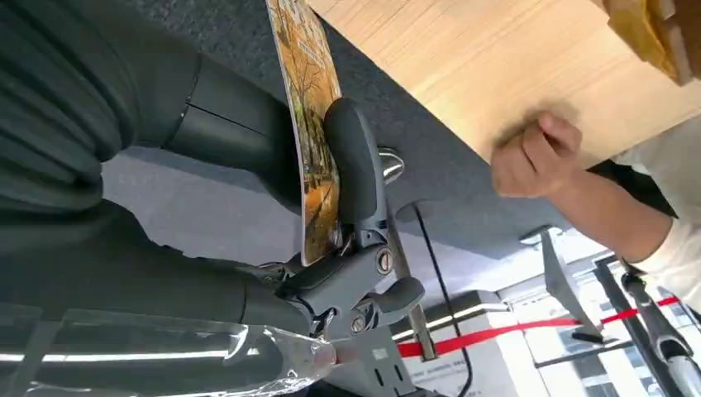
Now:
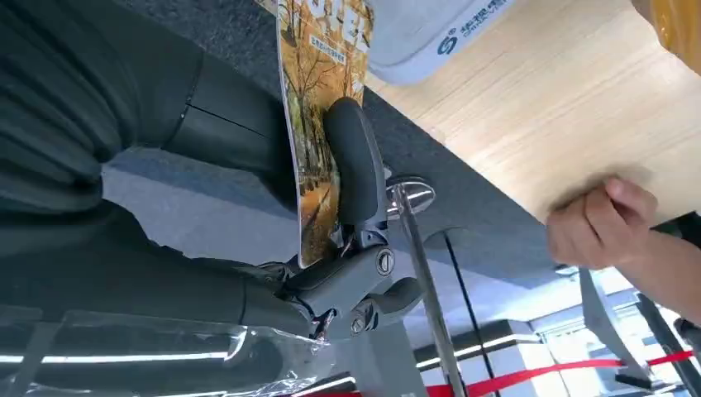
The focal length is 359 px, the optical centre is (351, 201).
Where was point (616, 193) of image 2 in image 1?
[547, 127]
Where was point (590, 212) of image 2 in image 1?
[526, 145]
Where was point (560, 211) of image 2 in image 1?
[501, 146]
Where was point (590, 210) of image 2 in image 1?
[526, 143]
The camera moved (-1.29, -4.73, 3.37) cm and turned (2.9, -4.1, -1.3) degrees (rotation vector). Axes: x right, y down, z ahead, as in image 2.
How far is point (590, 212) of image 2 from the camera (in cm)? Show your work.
Match in image 1: (526, 145)
Lens distortion: small
Corrected for the turn = (526, 145) rotated by (-2.9, 4.1, 1.3) degrees = (559, 166)
Parallax in y = 166 - 212 = -46 px
Pixels from centre = 166 - 201 = -35 px
Depth = (focal length * move down - pixels from centre * move ahead) / parallax = (359 * (-4.73) - (-35) * 3.37) / (-46) = (-1698.07 - (-117.95)) / (-46) = -1580.12 / (-46) = 34.4 cm
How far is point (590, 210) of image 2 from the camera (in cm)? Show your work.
Match in image 1: (526, 143)
Lens distortion: small
Corrected for the turn = (526, 143) rotated by (-2.9, 4.1, 1.3) degrees = (559, 164)
Parallax in y = 164 - 210 = -46 px
Pixels from centre = 164 - 201 = -37 px
Depth = (focal length * move down - pixels from centre * move ahead) / parallax = (359 * (-4.73) - (-37) * 3.37) / (-46) = (-1698.07 - (-124.69)) / (-46) = -1573.38 / (-46) = 34.2 cm
